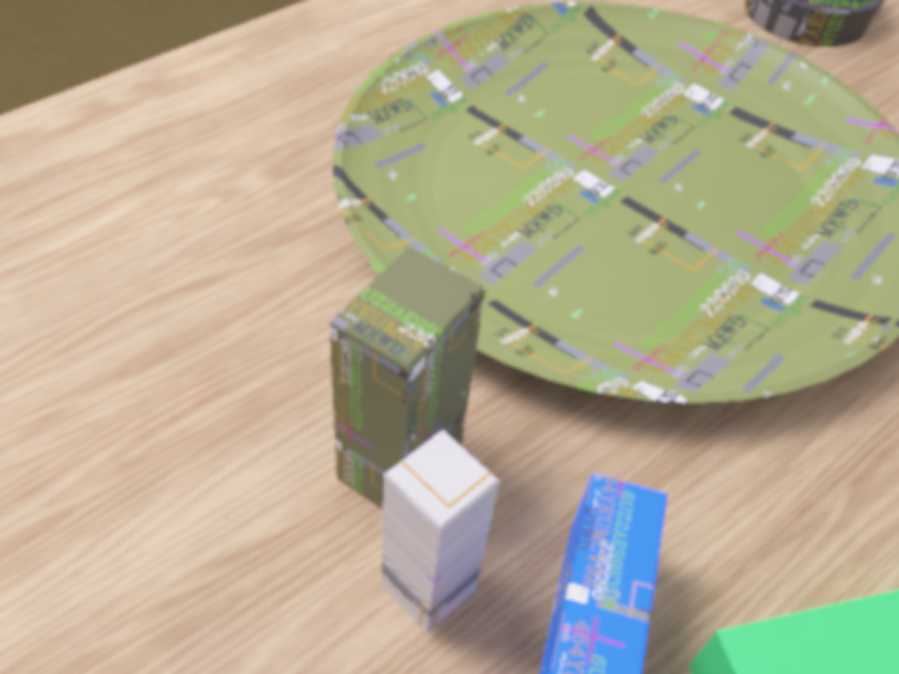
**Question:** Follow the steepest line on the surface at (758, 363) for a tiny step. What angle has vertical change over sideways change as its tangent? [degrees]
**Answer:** 21°

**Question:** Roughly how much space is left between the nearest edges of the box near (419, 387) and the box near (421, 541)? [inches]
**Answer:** 0.5 inches

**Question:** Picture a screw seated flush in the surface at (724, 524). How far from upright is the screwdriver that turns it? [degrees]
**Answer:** 0°

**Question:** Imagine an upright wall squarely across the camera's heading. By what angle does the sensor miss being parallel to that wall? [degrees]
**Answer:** 50°

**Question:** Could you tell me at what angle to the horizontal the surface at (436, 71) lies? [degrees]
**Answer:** 21°

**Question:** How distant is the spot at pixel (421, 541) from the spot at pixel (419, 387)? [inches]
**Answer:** 1.6 inches

